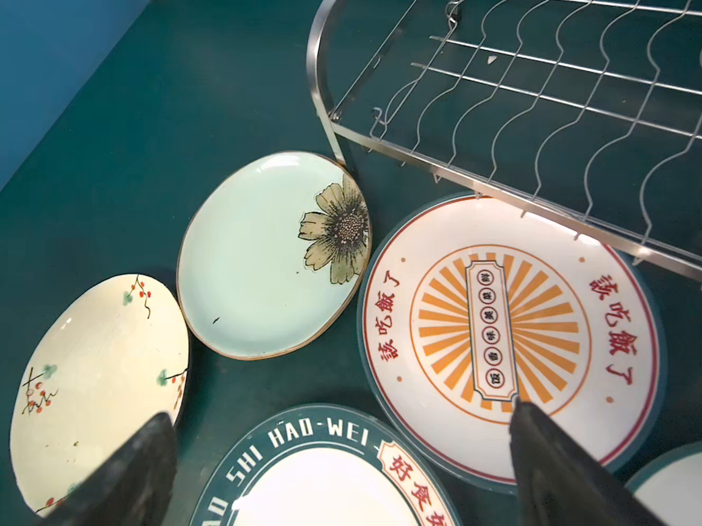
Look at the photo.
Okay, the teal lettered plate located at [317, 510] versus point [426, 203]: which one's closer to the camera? The teal lettered plate located at [317, 510].
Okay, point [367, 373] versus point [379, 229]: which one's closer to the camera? Point [367, 373].
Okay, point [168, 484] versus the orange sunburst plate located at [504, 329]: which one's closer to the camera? Point [168, 484].
